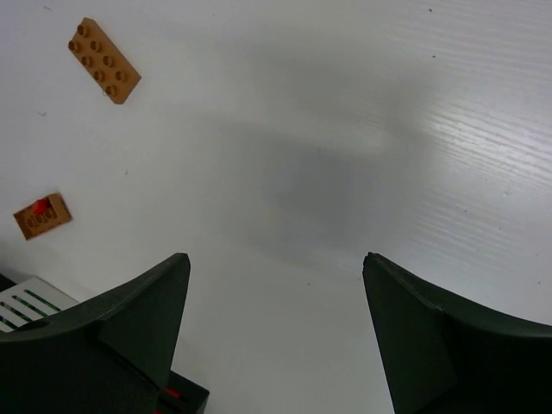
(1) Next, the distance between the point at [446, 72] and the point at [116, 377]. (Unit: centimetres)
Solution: 22.8
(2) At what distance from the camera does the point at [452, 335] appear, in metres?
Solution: 0.075
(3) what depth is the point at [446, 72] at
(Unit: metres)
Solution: 0.208
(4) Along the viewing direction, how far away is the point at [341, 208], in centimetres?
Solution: 25.2
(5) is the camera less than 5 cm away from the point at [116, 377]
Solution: no
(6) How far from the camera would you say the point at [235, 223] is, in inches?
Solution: 11.2
